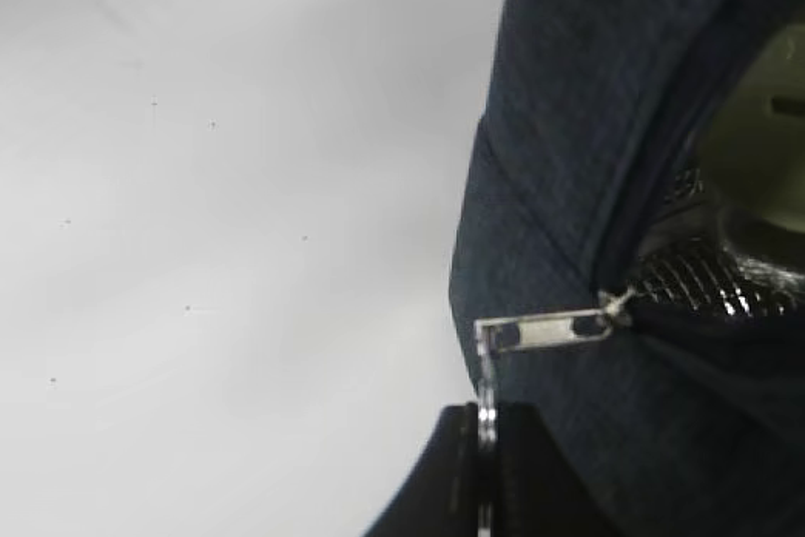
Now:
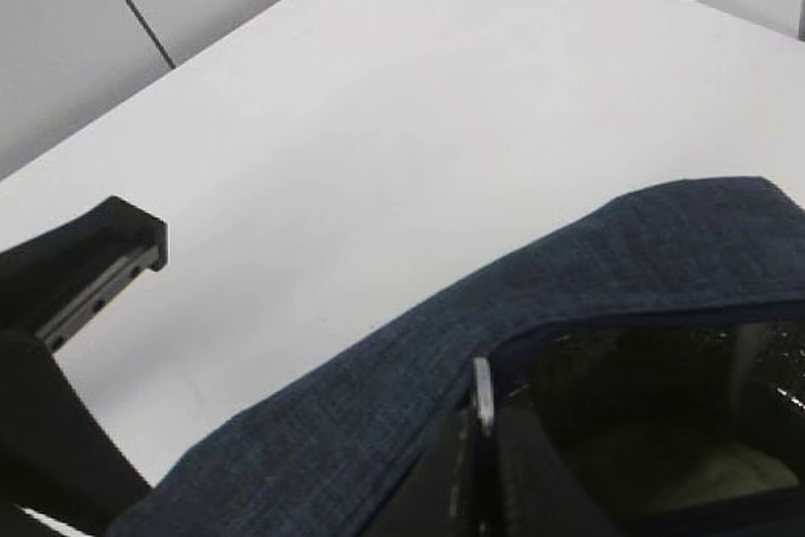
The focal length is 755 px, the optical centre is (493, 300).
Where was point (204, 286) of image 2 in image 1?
out of view
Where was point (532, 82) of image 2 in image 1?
out of view
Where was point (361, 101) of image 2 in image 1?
out of view
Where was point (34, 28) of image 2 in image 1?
out of view
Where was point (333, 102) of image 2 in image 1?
out of view
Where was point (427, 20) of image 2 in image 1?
out of view
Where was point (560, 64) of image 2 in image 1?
out of view
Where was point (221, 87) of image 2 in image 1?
out of view
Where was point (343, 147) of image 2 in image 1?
out of view
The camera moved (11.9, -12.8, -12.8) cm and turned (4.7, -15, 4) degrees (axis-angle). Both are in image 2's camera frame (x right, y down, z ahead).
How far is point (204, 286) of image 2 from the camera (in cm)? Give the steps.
In image 1: out of view, so can't triangulate
Depth by eye ≈ 49.9 cm
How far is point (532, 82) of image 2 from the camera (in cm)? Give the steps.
In image 1: out of view, so can't triangulate
Depth by eye ≈ 54.9 cm
